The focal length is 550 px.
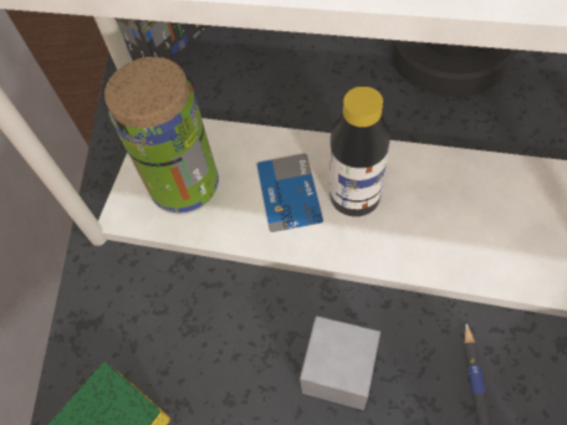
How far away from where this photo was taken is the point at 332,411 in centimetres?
46.1

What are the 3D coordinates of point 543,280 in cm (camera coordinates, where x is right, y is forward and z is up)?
(22.8, 49.3, -5.9)

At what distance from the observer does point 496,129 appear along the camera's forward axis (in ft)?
1.958

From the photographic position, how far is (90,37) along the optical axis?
6.676ft

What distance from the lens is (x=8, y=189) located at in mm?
990

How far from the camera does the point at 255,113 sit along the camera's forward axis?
24.87 inches

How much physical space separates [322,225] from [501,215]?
16.8 centimetres

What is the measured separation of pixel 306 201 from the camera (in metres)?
0.549

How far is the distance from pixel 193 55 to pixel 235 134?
0.510 feet

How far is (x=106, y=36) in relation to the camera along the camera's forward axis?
520 millimetres

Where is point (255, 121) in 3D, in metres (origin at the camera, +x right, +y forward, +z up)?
(-0.032, 0.626, 0.104)

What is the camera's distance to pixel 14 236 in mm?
1004

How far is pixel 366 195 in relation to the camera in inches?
19.91

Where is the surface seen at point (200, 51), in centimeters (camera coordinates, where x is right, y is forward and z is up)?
(-10.4, 69.0, 20.3)
